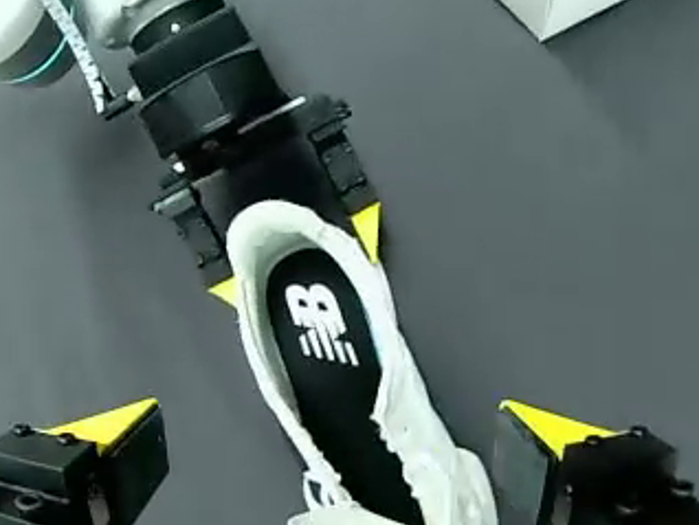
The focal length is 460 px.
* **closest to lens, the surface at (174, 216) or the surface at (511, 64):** The surface at (174, 216).
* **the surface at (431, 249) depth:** 319 mm.
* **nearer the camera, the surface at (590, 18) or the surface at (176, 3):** The surface at (176, 3).
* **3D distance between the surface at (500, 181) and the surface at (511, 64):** 105 mm.
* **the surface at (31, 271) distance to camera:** 389 mm.
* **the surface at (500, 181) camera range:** 319 mm.
